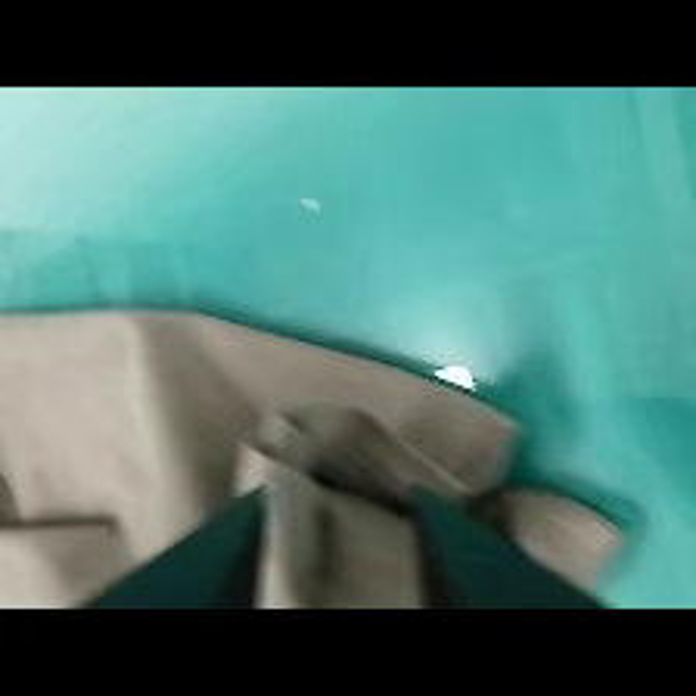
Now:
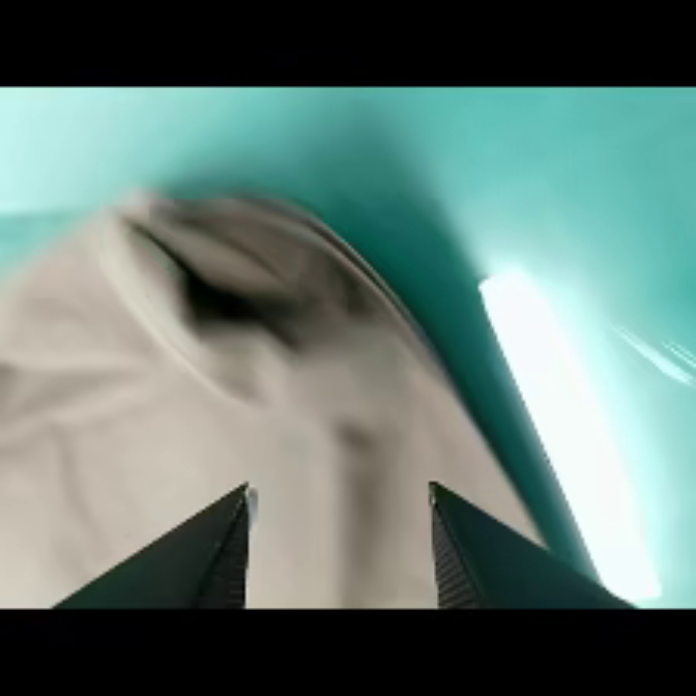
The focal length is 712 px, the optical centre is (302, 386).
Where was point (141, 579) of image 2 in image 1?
on the gripper
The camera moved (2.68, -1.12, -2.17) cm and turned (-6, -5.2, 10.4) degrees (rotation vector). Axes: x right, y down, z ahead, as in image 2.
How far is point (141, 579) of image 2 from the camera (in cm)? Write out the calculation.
Same point in image 1: it moves with the camera, so can't triangulate
Estimated depth ≈ 13.8 cm
